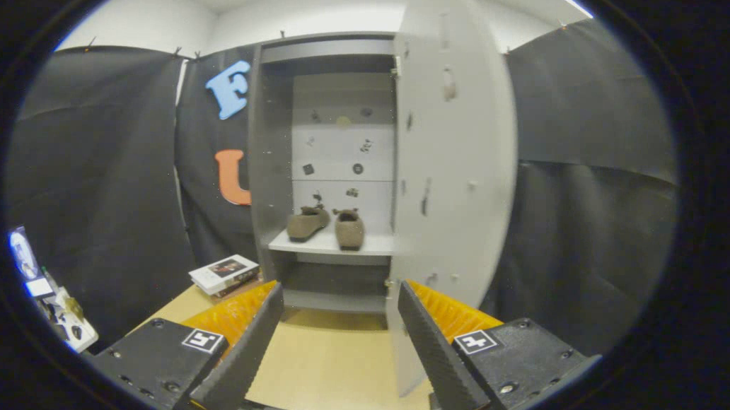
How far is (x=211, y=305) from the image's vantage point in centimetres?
63.9

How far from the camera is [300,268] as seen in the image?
2.682ft

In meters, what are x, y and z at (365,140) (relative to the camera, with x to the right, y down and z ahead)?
(0.005, -0.257, 0.764)

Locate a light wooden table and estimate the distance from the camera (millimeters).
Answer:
(331,363), 475 millimeters

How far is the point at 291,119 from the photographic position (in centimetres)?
72.7

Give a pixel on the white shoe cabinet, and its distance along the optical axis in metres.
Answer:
(274, 151), 0.618 metres

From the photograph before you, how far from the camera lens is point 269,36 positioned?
34.00 inches

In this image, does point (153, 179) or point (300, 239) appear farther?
point (153, 179)

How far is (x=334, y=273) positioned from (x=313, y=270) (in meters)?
0.083

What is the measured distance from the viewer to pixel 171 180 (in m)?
0.884

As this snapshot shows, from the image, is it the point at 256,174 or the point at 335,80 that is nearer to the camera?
the point at 256,174

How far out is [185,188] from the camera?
955mm

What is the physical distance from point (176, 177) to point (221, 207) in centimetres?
37.4

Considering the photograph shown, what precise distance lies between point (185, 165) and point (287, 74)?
0.825 meters

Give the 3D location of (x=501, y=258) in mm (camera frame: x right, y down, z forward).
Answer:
(827, 368, 1144)

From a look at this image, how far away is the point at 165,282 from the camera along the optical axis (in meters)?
0.809

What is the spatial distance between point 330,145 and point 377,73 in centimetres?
36.0

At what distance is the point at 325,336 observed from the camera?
603mm

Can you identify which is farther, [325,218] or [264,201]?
[325,218]
